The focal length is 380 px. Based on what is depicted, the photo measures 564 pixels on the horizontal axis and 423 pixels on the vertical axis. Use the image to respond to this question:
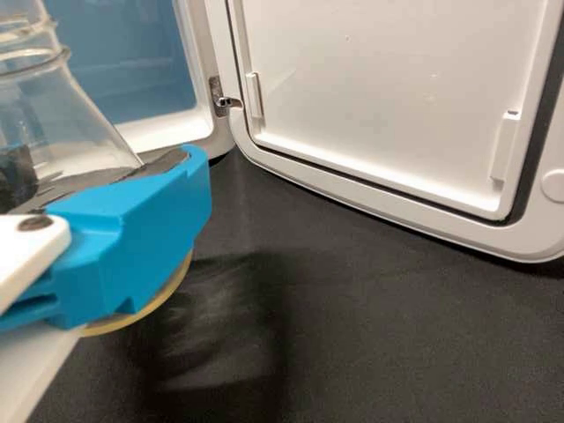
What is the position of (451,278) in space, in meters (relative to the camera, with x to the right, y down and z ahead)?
(0.096, 0.037, 0.215)

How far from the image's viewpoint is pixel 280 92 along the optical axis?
28.0cm

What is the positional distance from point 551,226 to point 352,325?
105mm

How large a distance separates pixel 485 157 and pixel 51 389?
24.3cm

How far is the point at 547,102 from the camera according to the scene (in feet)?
0.53

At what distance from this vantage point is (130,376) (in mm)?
191

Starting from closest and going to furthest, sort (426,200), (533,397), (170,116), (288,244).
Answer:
(533,397)
(426,200)
(288,244)
(170,116)

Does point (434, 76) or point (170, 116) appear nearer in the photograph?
point (434, 76)

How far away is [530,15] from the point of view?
6.04 inches

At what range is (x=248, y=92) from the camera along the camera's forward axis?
0.980ft

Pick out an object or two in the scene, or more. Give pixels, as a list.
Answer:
- flask (53, 123)

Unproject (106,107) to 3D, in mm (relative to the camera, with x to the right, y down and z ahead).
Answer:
(-186, -112, 417)

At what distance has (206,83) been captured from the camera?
333mm

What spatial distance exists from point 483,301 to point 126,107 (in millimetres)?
378

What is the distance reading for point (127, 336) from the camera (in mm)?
210

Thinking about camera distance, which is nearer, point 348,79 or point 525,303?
point 525,303

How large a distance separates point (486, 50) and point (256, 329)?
0.17 meters

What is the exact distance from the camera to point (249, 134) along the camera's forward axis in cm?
32.6
